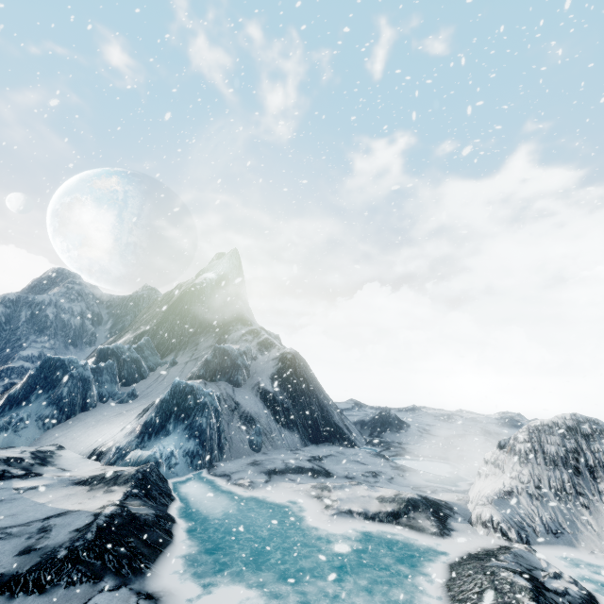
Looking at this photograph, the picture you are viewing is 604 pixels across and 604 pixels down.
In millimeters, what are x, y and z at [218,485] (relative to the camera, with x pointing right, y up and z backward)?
(-5078, -11159, -18359)

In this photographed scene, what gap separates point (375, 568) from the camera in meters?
10.7

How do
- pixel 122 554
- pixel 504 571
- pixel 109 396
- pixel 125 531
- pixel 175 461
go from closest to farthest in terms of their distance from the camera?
1. pixel 504 571
2. pixel 122 554
3. pixel 125 531
4. pixel 175 461
5. pixel 109 396

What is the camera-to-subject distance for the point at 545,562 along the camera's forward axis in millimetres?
11094

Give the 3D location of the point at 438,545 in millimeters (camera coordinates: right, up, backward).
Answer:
(5567, -9920, -12328)

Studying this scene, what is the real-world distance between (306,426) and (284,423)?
8.97 feet

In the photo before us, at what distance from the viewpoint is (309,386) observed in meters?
36.1

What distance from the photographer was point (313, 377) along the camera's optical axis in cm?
3947

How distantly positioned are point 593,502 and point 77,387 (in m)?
38.0

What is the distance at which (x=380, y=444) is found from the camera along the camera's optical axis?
34.4 metres

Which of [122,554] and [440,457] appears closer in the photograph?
[122,554]

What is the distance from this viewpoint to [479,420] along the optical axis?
241 ft

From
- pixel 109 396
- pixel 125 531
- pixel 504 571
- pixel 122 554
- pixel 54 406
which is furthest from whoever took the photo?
pixel 109 396

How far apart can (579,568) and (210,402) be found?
24.0 m

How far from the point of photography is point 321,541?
1235 cm

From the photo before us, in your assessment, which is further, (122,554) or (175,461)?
(175,461)

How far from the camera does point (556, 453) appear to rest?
626 inches

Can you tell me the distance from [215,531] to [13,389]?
2713 cm

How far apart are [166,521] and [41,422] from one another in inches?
811

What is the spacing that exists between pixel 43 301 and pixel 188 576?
80346 millimetres

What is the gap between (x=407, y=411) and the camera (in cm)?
7131

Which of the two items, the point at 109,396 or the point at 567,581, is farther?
the point at 109,396

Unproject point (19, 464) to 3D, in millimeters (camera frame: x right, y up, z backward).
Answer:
(-16262, -9366, -17375)
